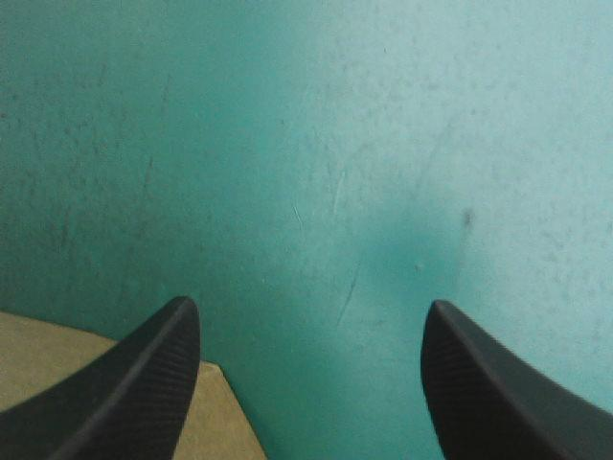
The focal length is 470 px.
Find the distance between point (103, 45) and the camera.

31.0 cm

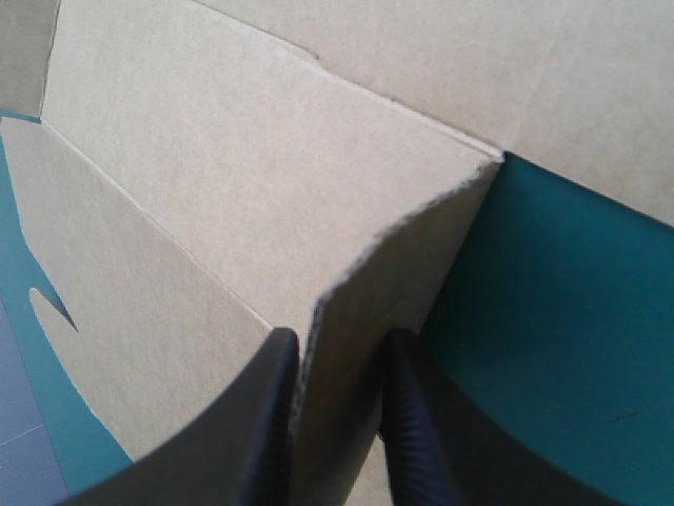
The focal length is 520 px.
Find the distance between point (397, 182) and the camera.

16.6 cm

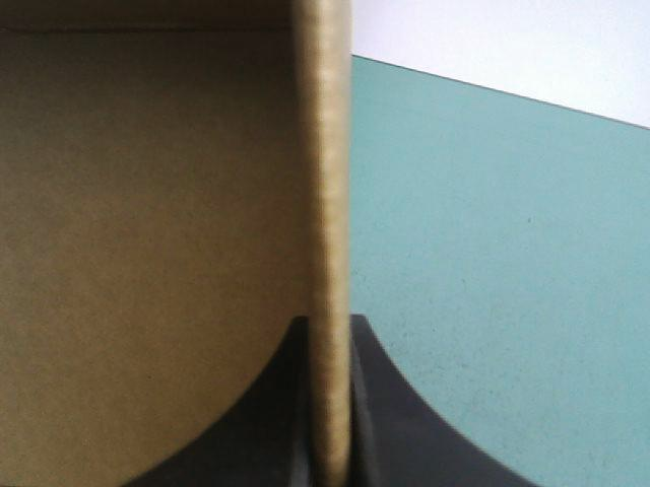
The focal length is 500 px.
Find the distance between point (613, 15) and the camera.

49.7 cm

